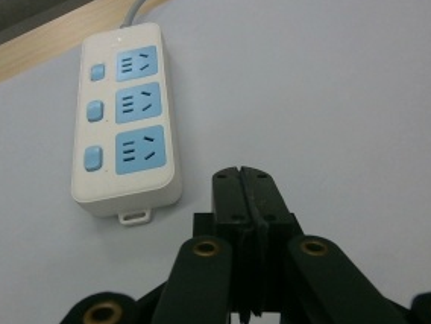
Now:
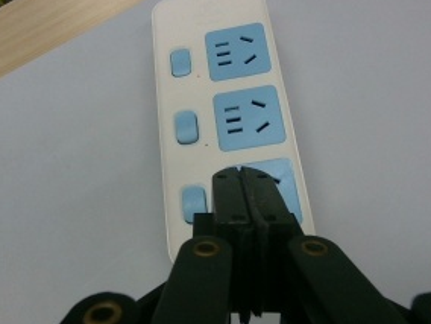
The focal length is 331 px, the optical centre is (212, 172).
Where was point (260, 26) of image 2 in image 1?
[154, 48]
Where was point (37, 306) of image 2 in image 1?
out of view
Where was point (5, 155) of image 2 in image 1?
out of view
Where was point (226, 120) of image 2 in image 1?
[123, 105]
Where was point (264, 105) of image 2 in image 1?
[150, 94]
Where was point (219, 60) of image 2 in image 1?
[123, 69]
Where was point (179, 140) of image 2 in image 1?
[89, 119]
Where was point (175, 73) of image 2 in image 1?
[93, 78]
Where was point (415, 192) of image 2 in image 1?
[265, 154]
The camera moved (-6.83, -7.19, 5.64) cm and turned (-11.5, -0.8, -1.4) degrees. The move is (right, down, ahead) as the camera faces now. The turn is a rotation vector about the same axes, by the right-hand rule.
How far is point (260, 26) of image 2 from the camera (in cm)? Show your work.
Match in image 1: (154, 48)
Lens distortion: small
With the camera's turn undone = (154, 48) rotated by (11.5, 0.8, 1.4) degrees = (157, -36)
Disparity in x = 157 - 260 = -103 px
Pixels from centre = 157 - 212 = -55 px
Depth = (focal length * move right - pixels from centre * move ahead) / disparity = (331 * (-6.83) - (-55) * 5.64) / (-103) = (-2260.73 - (-310.2)) / (-103) = -1950.53 / (-103) = 18.9 cm
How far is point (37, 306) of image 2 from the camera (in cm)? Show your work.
Match in image 1: out of view, so can't triangulate
Estimated depth ≈ 18.9 cm
